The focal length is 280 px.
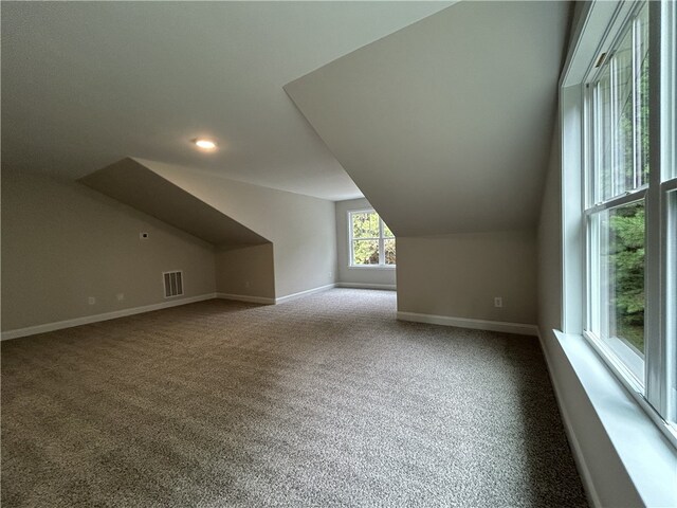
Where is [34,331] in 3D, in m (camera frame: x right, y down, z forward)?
(-4.39, 1.12, 4.04)

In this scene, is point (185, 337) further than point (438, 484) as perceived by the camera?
Yes

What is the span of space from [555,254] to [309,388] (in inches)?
83.8

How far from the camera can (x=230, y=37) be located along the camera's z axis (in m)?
1.58

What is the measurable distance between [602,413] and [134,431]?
2.51 meters

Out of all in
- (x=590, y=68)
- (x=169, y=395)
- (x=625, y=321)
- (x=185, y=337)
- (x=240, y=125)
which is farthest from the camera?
(x=185, y=337)

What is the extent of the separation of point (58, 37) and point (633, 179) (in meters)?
2.91

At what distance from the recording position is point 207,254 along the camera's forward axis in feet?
20.9

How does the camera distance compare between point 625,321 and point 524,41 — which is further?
point 524,41

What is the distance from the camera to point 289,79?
201 cm

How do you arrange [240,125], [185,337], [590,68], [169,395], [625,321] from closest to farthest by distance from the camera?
1. [625,321]
2. [590,68]
3. [169,395]
4. [240,125]
5. [185,337]

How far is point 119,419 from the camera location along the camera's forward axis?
196 centimetres

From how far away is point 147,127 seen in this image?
269 centimetres

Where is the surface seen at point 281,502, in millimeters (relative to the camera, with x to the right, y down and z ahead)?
(-260, 1139, 1285)

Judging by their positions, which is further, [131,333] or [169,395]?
[131,333]

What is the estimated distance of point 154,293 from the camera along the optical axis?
17.8 ft

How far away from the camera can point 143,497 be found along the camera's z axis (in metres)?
1.34

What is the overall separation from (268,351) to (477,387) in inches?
82.0

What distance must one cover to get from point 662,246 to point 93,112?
3633mm

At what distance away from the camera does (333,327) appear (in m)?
3.91

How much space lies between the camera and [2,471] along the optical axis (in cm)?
152

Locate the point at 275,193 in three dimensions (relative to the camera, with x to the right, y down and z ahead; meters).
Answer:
(-1.26, -1.22, 5.61)

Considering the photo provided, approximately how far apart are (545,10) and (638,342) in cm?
167
